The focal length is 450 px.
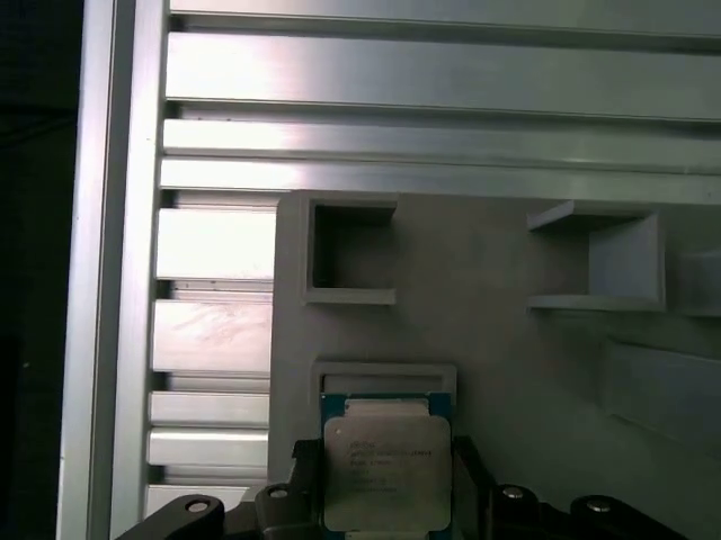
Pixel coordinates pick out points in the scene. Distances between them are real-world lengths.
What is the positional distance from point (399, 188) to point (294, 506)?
136 millimetres

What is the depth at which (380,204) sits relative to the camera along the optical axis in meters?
0.154

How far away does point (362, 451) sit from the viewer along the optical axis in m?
0.147

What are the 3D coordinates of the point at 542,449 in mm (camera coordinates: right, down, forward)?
(78, 75, 189)

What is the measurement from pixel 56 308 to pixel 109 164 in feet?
3.317

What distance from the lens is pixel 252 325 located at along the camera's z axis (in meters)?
0.195

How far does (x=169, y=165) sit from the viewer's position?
197 millimetres

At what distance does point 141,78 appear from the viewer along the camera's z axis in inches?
7.77

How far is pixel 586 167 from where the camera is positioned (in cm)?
20.2

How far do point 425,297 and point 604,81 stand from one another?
0.426 feet

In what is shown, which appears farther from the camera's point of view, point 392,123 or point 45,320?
point 45,320

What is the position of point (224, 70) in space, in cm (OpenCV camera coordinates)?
(-6.0, -9.1, 19.9)

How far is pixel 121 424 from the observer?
19.2 centimetres

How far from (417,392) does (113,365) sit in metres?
0.131

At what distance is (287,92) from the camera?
199 mm

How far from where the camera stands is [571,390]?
19.0cm

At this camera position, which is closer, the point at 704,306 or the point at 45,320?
the point at 704,306

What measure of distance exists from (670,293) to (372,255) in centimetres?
13.2

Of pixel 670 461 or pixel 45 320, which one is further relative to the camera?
pixel 45 320

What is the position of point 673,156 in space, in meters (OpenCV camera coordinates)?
(0.144, -0.054, 0.203)

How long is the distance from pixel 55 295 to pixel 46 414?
0.271 m
